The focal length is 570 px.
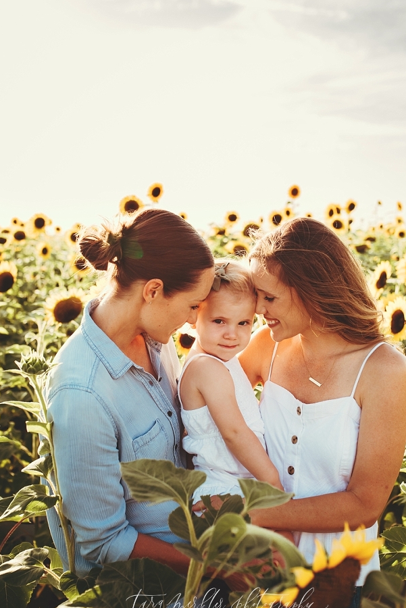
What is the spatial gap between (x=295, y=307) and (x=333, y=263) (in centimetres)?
24

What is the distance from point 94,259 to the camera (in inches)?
89.8

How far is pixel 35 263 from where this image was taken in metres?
8.75

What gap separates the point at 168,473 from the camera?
943 mm

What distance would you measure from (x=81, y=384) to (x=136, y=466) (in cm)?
99

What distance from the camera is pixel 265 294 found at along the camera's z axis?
2378 mm

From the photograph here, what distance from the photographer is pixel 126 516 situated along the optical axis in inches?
78.9

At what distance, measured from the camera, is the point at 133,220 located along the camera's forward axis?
7.19 feet

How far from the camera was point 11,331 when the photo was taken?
17.8ft

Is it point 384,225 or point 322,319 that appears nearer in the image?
point 322,319

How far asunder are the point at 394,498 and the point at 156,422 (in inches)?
56.1

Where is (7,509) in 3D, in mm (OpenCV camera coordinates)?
(-614, 646, 1810)

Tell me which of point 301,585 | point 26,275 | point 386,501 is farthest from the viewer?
point 26,275

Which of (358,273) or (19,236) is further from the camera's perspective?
(19,236)

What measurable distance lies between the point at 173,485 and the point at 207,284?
4.42ft

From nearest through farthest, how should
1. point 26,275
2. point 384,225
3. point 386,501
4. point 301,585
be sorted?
point 301,585, point 386,501, point 26,275, point 384,225

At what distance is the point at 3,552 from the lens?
326cm

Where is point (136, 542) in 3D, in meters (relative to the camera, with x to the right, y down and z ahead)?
(-0.22, 0.79, 1.89)

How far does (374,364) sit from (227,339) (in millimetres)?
633

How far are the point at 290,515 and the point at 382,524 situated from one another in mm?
1260

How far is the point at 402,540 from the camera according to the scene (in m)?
2.11

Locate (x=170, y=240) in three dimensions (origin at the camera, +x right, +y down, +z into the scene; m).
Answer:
(-0.12, -0.24, 2.12)

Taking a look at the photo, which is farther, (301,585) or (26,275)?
(26,275)
